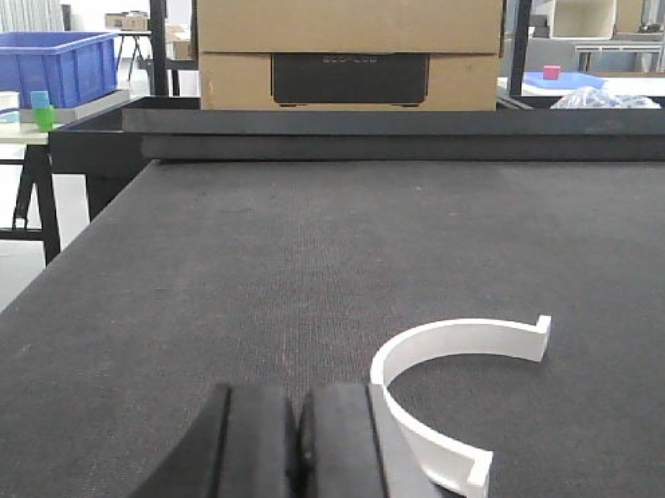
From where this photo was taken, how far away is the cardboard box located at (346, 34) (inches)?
39in
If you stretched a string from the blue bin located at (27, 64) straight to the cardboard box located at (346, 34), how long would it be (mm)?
898mm
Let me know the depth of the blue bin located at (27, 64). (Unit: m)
1.51m
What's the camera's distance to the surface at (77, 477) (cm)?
34cm
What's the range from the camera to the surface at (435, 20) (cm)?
100cm
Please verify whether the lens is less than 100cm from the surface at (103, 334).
yes
